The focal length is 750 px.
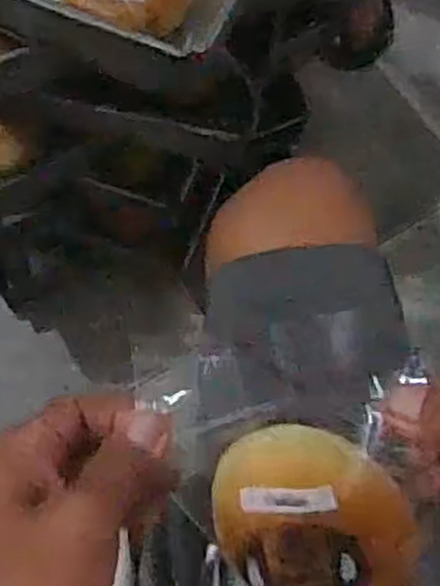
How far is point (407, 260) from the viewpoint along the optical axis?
1.062 meters

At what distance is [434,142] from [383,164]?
71mm

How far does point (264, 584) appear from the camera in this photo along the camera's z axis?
0.351 meters

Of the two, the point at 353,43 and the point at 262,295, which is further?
the point at 353,43

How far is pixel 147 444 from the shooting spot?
33.7 cm

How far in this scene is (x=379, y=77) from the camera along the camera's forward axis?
42.16 inches

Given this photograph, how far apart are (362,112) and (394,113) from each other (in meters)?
0.042

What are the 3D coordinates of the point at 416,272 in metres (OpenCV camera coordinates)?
(0.261, -0.030, 1.056)

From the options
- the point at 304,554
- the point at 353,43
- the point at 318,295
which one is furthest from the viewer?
the point at 353,43

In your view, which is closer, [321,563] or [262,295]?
[321,563]

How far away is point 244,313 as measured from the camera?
1.483ft

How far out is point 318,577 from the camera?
1.134 feet

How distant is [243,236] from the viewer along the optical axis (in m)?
0.466

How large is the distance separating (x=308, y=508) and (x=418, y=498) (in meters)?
0.057

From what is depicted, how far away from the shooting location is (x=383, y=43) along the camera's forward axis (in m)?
1.092

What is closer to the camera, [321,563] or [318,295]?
[321,563]

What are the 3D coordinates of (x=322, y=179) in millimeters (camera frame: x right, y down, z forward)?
(63, -73, 485)

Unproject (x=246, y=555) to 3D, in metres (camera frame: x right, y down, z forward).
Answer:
(0.011, 0.117, 0.349)

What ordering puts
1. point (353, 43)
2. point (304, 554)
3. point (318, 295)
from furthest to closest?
point (353, 43) > point (318, 295) > point (304, 554)

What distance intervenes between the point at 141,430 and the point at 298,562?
89mm

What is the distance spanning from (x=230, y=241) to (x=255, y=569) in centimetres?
19.5

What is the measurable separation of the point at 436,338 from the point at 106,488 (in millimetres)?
788

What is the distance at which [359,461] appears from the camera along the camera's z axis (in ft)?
1.154
